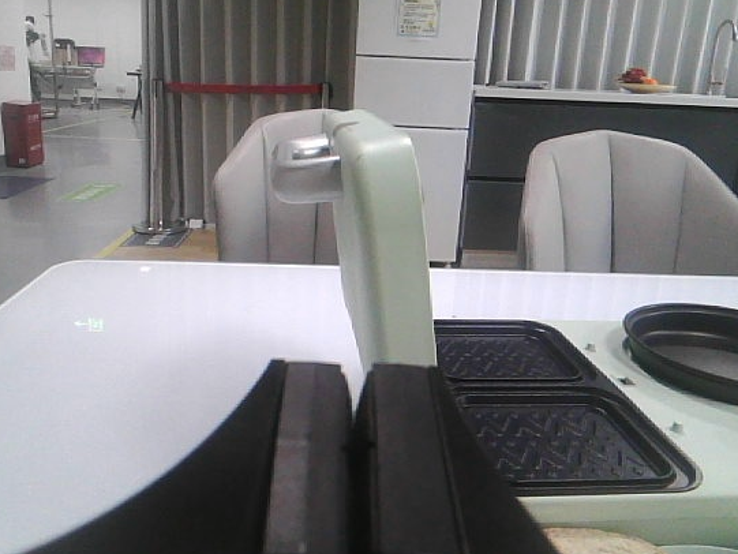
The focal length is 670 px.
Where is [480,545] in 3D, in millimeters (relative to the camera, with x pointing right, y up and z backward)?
(12, -29, -73)

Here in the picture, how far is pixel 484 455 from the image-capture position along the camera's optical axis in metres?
0.089

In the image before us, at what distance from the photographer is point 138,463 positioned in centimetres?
47.1

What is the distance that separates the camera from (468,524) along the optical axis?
0.250 ft

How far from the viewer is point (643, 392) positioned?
48.8 cm

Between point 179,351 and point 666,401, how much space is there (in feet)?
1.414

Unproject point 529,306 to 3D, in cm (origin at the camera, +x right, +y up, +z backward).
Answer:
(20.0, -3.6, -83.7)

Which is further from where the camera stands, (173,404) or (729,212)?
(729,212)

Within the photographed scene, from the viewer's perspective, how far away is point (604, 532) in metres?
0.369

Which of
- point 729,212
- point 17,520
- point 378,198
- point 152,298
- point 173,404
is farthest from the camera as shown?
point 729,212

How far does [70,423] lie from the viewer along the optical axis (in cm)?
51.7

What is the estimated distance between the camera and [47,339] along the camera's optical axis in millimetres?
664

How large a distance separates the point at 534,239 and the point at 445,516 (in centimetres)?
127.9

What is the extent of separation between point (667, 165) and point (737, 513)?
1163mm

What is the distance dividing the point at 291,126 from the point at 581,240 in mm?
708

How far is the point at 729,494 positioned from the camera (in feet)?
1.242

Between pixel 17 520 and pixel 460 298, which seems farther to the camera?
pixel 460 298

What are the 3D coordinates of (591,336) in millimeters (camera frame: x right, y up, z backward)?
(192, -51, -584)

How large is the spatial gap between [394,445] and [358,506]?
0.43 inches

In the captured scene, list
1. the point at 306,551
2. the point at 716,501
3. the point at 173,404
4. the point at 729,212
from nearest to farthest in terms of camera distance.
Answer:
the point at 306,551
the point at 716,501
the point at 173,404
the point at 729,212

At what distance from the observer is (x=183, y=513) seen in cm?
7.2

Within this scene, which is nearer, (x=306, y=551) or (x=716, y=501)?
(x=306, y=551)
